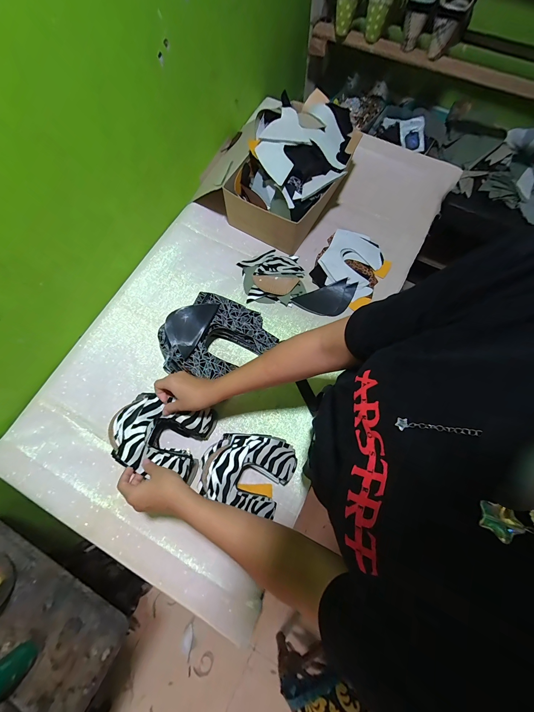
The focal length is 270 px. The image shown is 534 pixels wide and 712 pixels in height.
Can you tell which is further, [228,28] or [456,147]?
[456,147]

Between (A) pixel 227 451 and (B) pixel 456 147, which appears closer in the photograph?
(A) pixel 227 451

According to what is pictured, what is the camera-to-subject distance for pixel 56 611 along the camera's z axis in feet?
1.57

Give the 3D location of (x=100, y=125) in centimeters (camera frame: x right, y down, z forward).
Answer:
(-29.8, -41.2, 48.4)

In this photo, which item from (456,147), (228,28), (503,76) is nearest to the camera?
(228,28)

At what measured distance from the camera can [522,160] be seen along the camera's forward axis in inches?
32.74

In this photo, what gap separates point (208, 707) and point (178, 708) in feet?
0.37

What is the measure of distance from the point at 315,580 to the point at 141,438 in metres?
0.34

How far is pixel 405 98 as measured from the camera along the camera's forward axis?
96.5 cm

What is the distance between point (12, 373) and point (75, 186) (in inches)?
14.66

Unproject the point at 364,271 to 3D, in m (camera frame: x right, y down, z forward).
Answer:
(0.239, -0.206, 0.662)

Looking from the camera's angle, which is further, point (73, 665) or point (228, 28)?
point (228, 28)

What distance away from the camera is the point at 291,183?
0.62 m

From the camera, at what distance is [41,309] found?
517 millimetres

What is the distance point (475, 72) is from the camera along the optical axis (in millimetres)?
667

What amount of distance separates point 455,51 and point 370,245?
56.8 cm

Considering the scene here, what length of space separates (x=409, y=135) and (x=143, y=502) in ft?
3.82

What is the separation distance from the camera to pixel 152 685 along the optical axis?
3.370 ft

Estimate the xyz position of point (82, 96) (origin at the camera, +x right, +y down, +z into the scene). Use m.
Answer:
(-0.300, -0.420, 0.440)

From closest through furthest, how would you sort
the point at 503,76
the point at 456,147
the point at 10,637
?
the point at 10,637
the point at 503,76
the point at 456,147

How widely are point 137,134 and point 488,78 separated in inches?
33.70

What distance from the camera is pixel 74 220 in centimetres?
51.7

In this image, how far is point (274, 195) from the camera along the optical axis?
0.63 m
